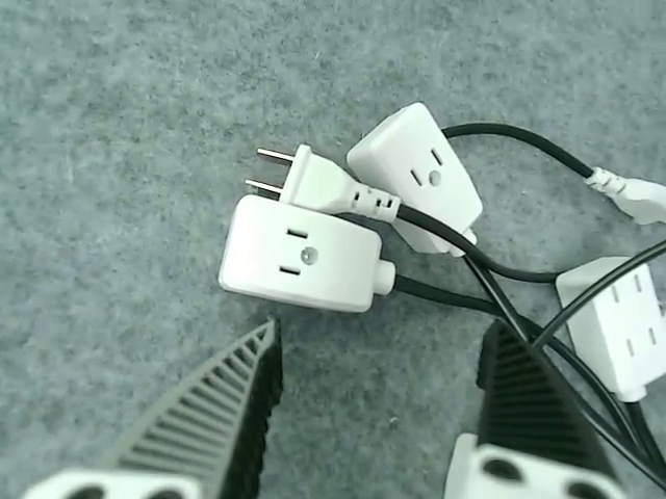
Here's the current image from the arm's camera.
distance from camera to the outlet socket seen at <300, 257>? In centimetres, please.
15

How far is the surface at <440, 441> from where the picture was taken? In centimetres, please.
17

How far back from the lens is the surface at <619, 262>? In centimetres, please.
18

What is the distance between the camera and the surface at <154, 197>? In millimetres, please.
158

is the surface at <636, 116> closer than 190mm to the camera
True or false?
false

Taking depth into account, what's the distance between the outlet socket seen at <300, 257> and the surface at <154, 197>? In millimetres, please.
54

